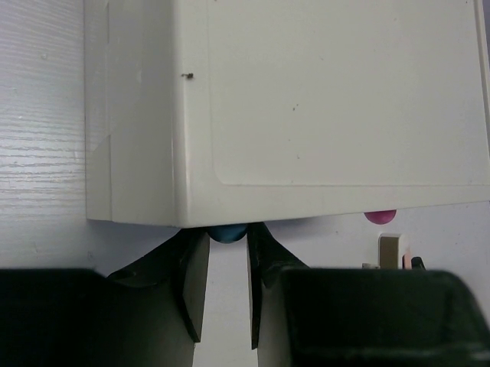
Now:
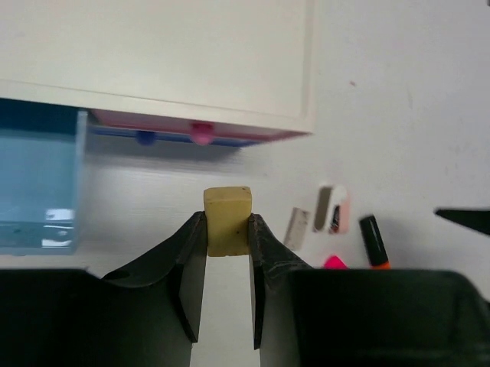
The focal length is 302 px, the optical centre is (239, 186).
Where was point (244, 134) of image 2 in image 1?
hidden
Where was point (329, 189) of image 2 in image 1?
[395, 238]
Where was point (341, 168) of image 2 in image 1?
hidden
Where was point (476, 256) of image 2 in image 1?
[480, 278]
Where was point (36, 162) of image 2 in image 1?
hidden
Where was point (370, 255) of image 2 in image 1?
hidden
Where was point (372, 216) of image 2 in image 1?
[419, 259]
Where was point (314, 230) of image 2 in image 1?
hidden
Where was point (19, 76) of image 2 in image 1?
[303, 173]
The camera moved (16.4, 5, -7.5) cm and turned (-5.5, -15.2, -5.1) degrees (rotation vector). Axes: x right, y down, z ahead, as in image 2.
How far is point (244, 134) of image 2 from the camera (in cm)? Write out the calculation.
Match in image 1: hidden, so can't triangulate
Estimated depth ≈ 25.2 cm
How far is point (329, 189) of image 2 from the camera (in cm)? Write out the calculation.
Match in image 1: (395, 238)
Lens distortion: small
Corrected for the turn = (395, 238) rotated by (5.5, 15.2, 5.1) degrees = (506, 236)
Shift in x = 506 - 329 = 177 px
Pixels from centre = 506 - 239 = 267 px
Depth = (focal length * move right - pixels from centre * move ahead) / shift = (302 * 16.4 - 267 * (-7.5)) / 177 = (4952.8 - (-2002.5)) / 177 = 6955.3 / 177 = 39.3 cm
